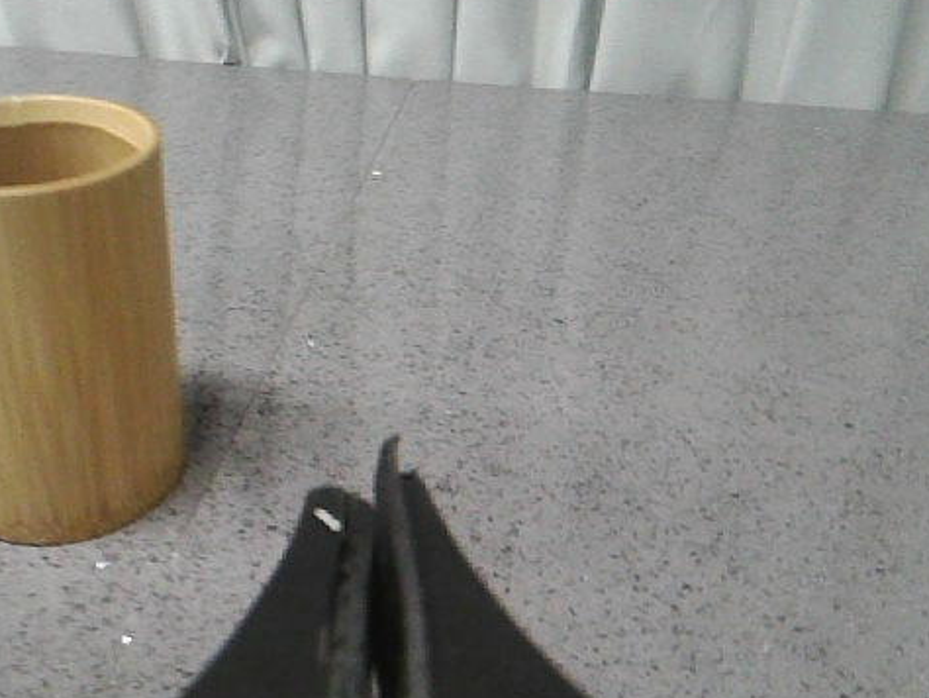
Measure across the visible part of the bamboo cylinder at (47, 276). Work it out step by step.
Physical size ≈ 15.0 cm
Opposite edges: (7, 99), (107, 533)
Apparent size = sqrt((107 - 7)^2 + (533 - 99)^2) = 445 px
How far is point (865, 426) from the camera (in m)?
0.385
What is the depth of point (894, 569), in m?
0.317
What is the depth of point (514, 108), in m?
0.717
